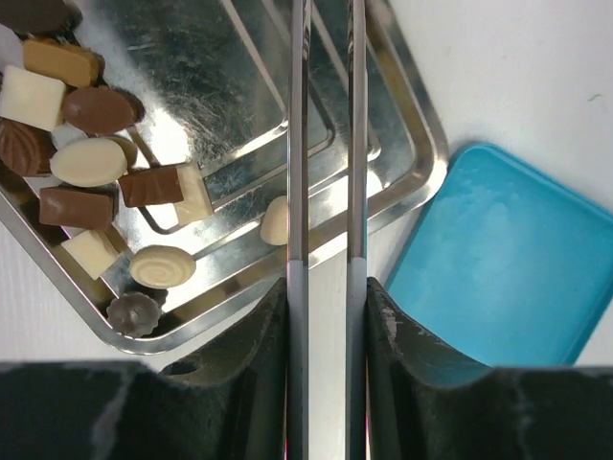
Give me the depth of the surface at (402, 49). Roughly 259 millimetres from the viewpoint.
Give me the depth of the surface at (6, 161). Roughly 233 millimetres from the viewpoint.
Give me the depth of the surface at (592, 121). Roughly 294 millimetres from the viewpoint.
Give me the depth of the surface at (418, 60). Roughly 267 millimetres from the viewpoint.
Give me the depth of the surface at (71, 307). Roughly 271 millimetres from the viewpoint.
